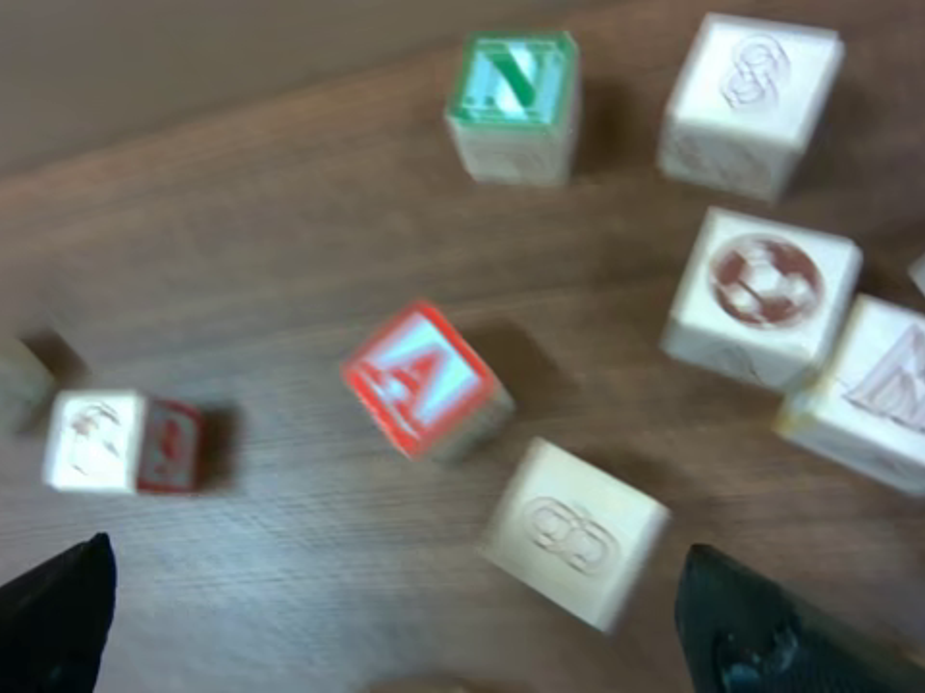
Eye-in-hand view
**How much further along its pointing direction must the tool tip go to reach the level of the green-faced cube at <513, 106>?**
113 mm

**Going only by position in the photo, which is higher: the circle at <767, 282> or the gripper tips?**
the circle at <767, 282>

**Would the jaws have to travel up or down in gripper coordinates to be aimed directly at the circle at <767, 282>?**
up

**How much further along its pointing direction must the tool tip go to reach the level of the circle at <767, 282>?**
62 mm

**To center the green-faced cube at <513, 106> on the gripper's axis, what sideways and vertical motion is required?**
32 mm right; 59 mm up

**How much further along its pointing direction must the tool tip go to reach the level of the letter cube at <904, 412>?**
38 mm

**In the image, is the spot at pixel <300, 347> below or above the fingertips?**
above

